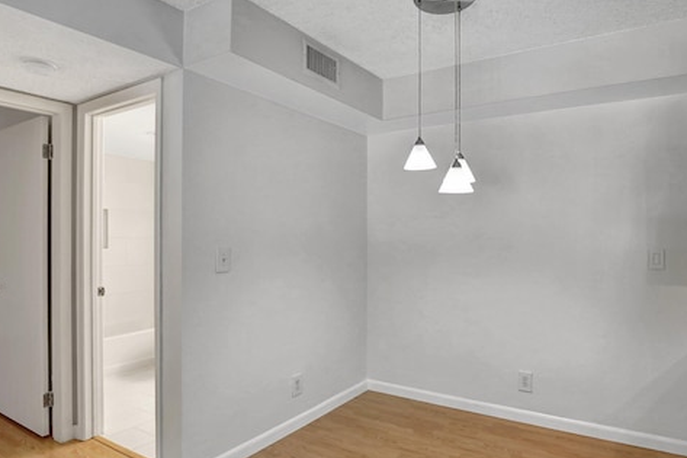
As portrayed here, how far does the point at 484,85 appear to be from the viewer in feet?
9.77

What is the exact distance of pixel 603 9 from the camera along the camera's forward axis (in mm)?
2340

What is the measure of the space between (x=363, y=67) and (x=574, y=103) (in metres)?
1.43

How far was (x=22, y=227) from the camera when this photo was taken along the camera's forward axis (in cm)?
313

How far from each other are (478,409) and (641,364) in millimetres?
1152

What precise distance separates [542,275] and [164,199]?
2465mm

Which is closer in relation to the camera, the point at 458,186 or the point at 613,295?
the point at 458,186

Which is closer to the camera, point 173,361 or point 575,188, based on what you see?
point 173,361

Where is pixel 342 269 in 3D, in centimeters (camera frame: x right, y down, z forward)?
(-1, 33, 359)

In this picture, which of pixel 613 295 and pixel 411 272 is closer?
pixel 613 295

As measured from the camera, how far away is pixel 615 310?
9.15 ft

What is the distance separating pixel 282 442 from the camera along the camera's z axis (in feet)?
9.38

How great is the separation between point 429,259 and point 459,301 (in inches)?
16.3

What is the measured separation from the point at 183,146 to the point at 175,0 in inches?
27.6

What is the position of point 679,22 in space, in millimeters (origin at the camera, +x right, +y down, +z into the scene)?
(1818, -1112, 2411)

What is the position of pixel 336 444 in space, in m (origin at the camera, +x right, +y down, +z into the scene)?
(-0.05, 1.40, 2.82)

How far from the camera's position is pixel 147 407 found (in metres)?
3.51

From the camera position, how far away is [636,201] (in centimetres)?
275

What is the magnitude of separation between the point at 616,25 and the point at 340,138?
6.33 feet

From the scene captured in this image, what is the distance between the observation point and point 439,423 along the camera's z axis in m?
3.09

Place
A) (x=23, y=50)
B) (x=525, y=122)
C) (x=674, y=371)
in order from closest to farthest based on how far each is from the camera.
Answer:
(x=23, y=50), (x=674, y=371), (x=525, y=122)

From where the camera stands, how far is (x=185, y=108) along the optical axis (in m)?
2.42

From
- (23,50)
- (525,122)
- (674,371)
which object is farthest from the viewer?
(525,122)
